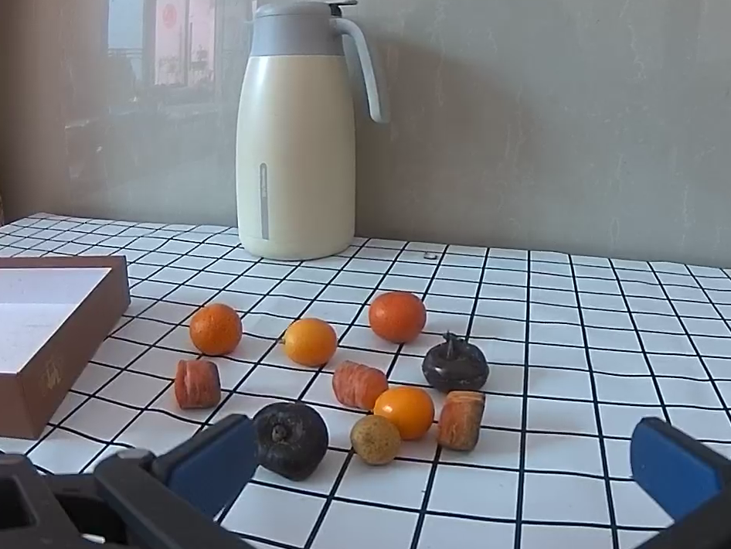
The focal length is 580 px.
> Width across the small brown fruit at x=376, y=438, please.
~0.027 m.
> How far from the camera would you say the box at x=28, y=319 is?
~0.419 m.
